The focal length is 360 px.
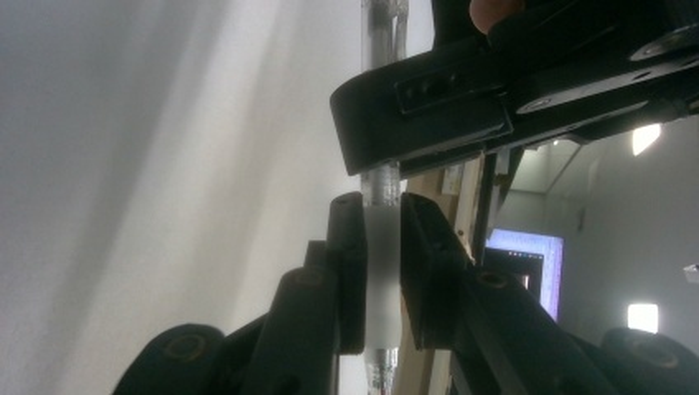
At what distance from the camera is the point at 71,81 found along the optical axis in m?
0.092

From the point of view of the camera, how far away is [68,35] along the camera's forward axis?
0.294ft

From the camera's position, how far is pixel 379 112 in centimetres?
7.3

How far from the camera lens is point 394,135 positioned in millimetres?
73

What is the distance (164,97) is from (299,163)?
10.1 cm

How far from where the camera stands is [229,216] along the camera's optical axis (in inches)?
6.26

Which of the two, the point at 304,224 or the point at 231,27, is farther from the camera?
the point at 304,224

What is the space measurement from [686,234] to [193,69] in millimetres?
3336

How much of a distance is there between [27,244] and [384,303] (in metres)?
0.088

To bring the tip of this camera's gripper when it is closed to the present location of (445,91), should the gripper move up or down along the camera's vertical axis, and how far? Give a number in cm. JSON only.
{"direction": "up", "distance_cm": 2.8}

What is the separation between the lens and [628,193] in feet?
9.894

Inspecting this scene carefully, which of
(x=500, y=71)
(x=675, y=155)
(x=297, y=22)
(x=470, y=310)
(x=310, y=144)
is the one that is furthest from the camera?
(x=675, y=155)

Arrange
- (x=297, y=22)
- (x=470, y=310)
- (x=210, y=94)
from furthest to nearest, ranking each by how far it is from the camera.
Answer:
(x=297, y=22) → (x=210, y=94) → (x=470, y=310)

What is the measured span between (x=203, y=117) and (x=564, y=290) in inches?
166.29

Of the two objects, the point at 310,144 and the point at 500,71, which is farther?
the point at 310,144

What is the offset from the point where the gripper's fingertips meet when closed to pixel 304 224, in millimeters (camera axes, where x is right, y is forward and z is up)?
(-37, 117, -11)

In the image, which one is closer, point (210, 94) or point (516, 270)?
point (210, 94)

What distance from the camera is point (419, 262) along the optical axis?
0.238 ft

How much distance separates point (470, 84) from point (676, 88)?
7.8 centimetres

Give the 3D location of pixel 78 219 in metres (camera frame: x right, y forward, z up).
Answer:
(-0.074, 0.098, -0.006)

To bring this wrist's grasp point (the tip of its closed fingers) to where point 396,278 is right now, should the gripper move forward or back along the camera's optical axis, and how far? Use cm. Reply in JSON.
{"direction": "back", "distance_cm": 2.7}

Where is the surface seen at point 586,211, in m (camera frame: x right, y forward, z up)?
(2.347, 3.525, -0.137)

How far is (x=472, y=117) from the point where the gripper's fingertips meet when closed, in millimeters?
44

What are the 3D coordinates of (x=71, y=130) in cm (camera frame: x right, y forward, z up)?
(-7.3, 9.3, 1.8)

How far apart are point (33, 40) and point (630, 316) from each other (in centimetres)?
363.5

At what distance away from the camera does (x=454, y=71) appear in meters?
0.071

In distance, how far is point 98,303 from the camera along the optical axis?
10.6cm
